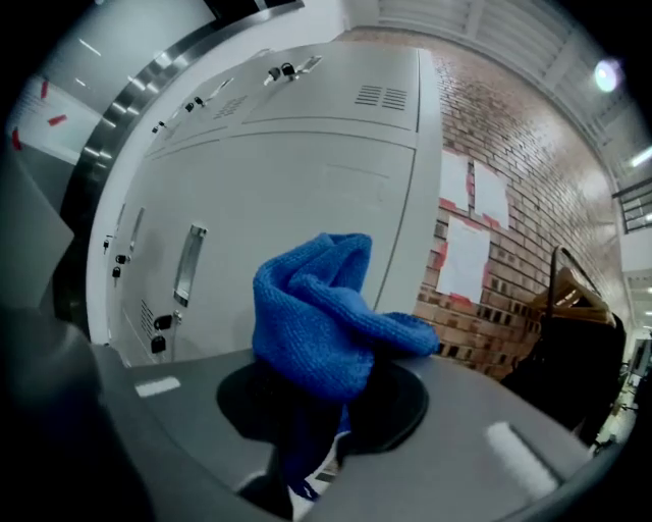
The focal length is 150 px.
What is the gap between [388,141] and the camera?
132 millimetres

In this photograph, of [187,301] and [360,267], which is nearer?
[360,267]

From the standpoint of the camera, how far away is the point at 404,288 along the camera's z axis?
0.114 meters

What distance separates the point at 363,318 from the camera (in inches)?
2.53

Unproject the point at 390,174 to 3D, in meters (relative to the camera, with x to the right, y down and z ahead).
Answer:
(0.060, -0.081, 0.127)

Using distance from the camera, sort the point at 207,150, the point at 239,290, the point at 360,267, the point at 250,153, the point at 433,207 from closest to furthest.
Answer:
the point at 360,267
the point at 433,207
the point at 239,290
the point at 250,153
the point at 207,150

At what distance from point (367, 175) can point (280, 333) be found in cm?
14.4

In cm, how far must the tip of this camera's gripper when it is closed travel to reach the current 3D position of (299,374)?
4.8

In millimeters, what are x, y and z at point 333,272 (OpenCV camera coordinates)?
(4, 7, 87)

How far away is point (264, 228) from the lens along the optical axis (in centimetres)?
14.3

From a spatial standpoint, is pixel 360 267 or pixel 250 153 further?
pixel 250 153

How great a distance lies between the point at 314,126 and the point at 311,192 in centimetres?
9.7

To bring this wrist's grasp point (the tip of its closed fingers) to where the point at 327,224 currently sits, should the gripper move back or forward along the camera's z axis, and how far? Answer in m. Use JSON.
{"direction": "forward", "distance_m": 0.026}

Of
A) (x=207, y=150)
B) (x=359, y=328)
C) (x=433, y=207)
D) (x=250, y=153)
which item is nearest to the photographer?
(x=359, y=328)

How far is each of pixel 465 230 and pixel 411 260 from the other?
613 mm

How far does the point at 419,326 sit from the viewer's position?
2.73 inches

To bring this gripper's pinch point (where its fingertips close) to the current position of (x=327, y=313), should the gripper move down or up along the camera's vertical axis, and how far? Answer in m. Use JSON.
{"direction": "up", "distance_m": 0.029}

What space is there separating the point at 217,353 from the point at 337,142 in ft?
0.886

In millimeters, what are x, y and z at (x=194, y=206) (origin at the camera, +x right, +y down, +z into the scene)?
(-188, -77, 171)

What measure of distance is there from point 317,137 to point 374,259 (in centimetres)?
15.1

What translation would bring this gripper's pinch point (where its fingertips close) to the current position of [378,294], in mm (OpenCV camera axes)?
(48, -27, 11)

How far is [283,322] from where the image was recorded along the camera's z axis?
6.5cm

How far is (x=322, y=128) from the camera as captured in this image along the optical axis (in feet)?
0.488

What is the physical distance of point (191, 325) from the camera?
149mm

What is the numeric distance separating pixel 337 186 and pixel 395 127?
0.345 ft

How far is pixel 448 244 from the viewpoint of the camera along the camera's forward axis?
19.32 inches

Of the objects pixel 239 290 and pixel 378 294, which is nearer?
pixel 378 294
